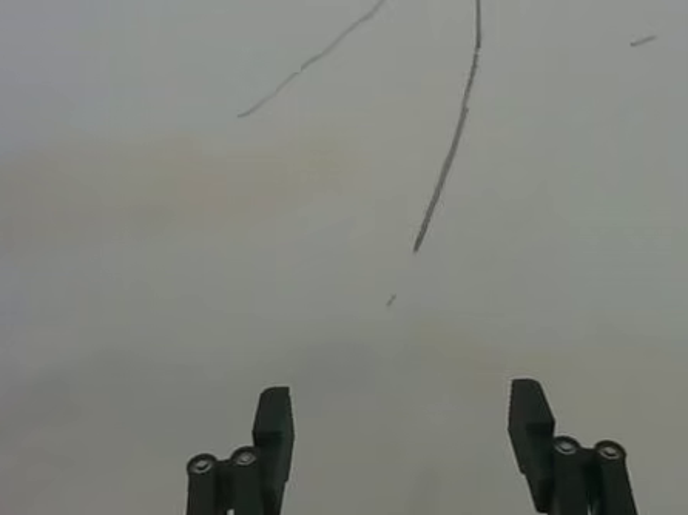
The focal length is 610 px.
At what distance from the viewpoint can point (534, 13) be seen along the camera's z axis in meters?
0.203

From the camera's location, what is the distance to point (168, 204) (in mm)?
256

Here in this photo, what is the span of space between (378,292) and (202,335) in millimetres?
84

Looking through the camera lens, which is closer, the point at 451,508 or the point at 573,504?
the point at 573,504

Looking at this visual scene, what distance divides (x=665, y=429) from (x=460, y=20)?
186 millimetres

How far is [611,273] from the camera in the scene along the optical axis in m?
0.229

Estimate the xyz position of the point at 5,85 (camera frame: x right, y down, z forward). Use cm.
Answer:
(-13.7, -6.9, 25.1)

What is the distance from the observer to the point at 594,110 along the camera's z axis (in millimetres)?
210

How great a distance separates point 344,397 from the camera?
0.895 feet

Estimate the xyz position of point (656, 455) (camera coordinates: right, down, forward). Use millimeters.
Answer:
(135, 86, 253)

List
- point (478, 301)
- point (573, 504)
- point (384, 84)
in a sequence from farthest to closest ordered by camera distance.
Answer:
point (478, 301), point (384, 84), point (573, 504)

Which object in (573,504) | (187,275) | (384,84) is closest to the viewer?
(573,504)

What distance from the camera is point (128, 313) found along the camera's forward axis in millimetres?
279

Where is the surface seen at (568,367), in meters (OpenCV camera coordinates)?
(0.093, 0.046, 0.246)

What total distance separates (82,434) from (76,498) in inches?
1.80

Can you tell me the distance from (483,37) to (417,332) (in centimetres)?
11.8

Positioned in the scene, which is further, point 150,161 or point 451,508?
point 451,508

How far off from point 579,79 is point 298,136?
4.07 inches

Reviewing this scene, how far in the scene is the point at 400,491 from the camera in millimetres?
286

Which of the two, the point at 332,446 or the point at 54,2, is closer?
the point at 54,2

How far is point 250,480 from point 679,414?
0.625ft

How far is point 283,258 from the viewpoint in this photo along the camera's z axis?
0.834 ft

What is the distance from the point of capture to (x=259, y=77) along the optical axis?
0.229 metres
